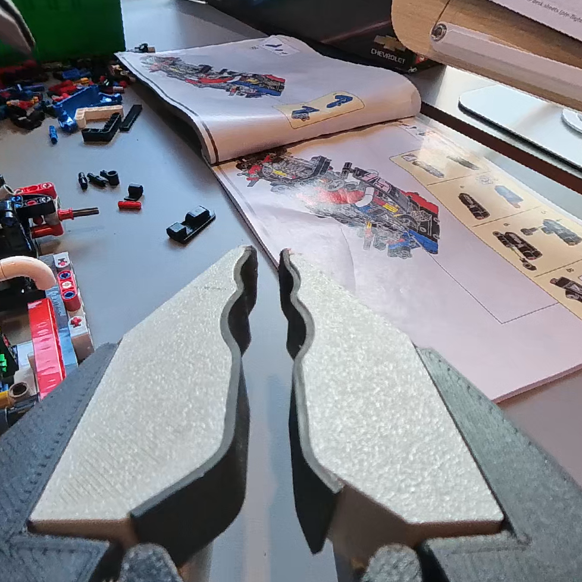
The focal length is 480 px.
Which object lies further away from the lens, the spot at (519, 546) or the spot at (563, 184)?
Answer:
The spot at (563, 184).
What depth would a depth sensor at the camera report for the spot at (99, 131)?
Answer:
38.2 centimetres.
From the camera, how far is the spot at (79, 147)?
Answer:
37.9 centimetres.
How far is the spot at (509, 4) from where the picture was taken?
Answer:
33.8 centimetres.
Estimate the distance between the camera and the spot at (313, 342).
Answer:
9.7 centimetres.
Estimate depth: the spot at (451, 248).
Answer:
29.1 centimetres.
